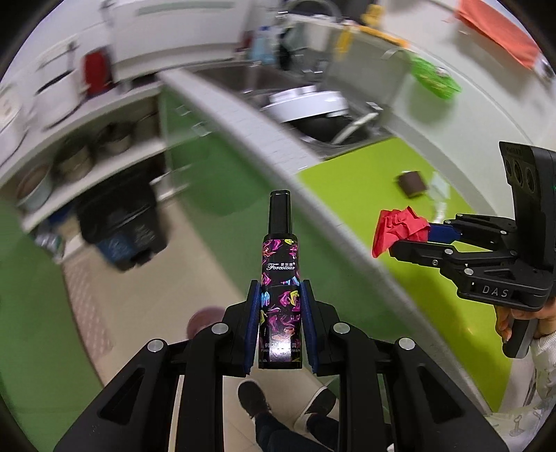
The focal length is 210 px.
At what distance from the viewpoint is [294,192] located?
32.7cm

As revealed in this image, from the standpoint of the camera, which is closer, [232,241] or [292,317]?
[292,317]

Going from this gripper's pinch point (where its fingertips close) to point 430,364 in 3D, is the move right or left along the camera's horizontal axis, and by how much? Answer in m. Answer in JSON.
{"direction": "right", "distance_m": 0.052}

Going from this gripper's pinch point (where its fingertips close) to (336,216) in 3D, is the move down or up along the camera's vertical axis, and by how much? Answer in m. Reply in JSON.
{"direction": "up", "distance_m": 0.061}

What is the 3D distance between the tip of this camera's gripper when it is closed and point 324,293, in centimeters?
32.5

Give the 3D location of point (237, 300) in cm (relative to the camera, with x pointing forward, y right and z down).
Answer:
(101.1, -21.3, 32.3)

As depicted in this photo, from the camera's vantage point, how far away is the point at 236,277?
96.4cm

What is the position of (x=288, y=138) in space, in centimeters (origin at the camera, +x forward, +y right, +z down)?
(39.5, 1.6, -19.2)

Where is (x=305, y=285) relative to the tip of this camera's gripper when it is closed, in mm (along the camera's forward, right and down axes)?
(-19, 14, -8)

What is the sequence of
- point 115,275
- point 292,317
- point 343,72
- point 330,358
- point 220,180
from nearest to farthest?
1. point 330,358
2. point 292,317
3. point 220,180
4. point 343,72
5. point 115,275

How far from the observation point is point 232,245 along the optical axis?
755 millimetres

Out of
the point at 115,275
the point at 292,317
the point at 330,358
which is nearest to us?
the point at 330,358

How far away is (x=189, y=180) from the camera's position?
2.681 ft

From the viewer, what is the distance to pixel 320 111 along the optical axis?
448mm

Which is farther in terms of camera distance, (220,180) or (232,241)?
(232,241)

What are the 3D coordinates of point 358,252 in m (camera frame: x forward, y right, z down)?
(0.283, 0.109, 0.024)

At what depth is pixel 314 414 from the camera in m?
0.683

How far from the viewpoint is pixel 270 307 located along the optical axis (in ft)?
0.352

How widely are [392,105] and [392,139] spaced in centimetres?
15.9

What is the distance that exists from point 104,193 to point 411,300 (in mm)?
1162

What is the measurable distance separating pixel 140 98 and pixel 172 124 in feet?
0.655

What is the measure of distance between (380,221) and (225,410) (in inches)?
39.96

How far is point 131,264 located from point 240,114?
0.976 metres

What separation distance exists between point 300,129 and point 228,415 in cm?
113.1

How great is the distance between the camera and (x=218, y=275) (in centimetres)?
106.1

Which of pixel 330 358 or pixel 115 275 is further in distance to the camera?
pixel 115 275

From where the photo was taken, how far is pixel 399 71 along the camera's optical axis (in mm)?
462
